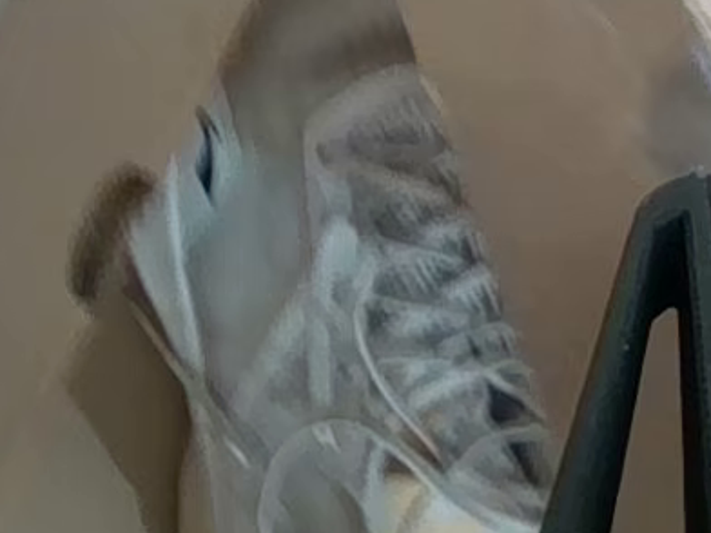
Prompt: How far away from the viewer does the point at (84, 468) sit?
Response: roughly 37.7 cm

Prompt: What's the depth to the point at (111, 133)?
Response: roughly 25.4 cm

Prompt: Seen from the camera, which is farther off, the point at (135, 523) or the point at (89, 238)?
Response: the point at (135, 523)

